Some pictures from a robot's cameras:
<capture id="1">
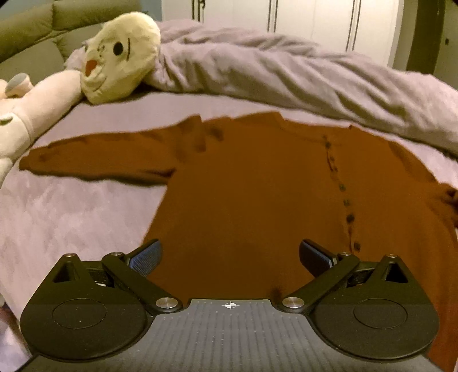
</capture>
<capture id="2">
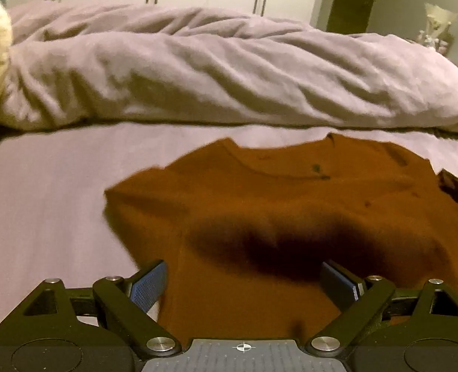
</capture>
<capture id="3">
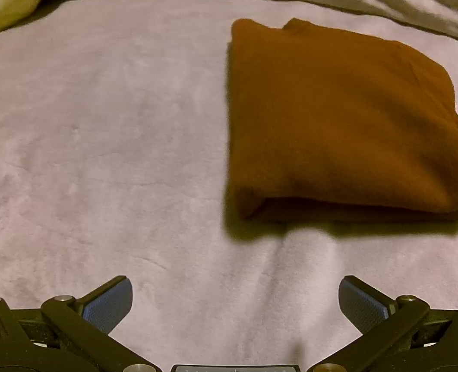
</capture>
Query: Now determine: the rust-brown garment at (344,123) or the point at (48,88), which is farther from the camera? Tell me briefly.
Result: the point at (48,88)
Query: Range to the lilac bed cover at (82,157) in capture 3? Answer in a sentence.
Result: The depth is 28.1 centimeters.
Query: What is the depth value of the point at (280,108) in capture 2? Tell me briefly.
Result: 42.8 centimeters, roughly.
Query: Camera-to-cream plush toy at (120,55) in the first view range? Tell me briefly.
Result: About 43.0 centimeters.
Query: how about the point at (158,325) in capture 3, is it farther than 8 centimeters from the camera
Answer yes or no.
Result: Yes.
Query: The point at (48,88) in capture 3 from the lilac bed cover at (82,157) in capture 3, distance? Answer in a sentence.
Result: The distance is about 13.4 centimeters.
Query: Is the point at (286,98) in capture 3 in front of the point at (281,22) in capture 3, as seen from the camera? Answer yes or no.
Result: Yes.
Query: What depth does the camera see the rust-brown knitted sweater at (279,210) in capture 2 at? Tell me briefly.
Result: Estimated at 21.7 centimeters.
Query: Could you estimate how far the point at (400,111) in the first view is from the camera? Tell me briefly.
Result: Maybe 39.0 centimeters.
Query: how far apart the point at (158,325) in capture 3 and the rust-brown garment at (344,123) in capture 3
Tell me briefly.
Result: approx 19.7 centimeters
